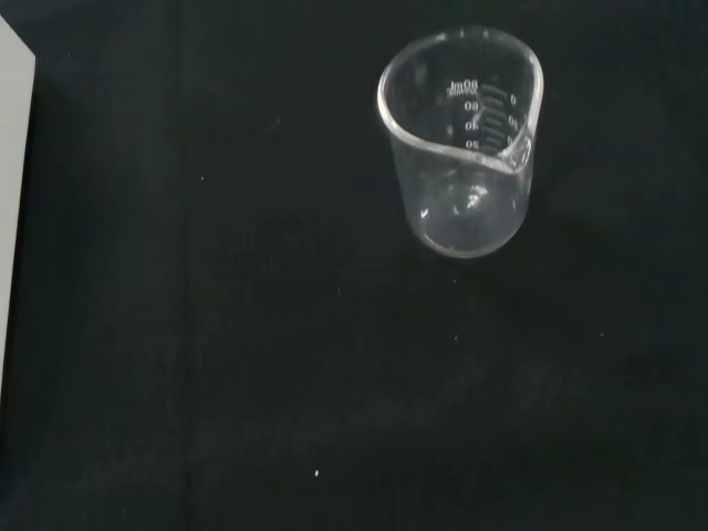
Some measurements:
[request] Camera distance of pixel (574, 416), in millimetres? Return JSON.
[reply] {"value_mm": 240}
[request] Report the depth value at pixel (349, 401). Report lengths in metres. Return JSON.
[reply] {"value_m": 0.255}
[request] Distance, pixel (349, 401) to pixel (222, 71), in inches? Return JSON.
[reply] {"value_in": 7.3}
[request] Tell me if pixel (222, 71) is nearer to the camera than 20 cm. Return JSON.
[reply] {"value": false}
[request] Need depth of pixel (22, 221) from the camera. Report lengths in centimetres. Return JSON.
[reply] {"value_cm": 31.8}
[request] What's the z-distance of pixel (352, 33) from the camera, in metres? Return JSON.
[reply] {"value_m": 0.342}
